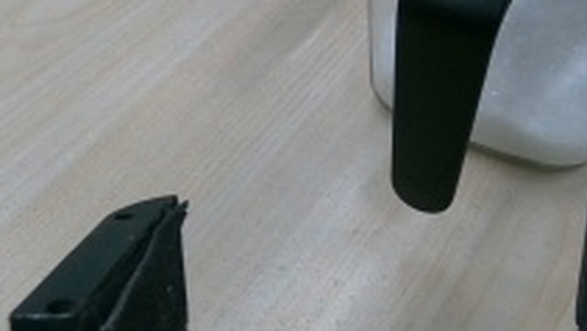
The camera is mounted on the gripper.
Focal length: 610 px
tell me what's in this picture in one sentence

a close view of a pale wood-grain surface with a black gripper finger at the lower left and a pale grey object with a black, round-ended piece in front of it at the upper right.

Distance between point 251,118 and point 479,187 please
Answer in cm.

7.3

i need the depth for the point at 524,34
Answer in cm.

13.8

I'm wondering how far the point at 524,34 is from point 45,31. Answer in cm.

16.9

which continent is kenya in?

kenya is in africa.

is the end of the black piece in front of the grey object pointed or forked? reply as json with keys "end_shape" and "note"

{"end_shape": "rounded", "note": "it's neither pointed nor forked, the lower end is smoothly rounded"}

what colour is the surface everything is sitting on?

it's a pale greyish beige.

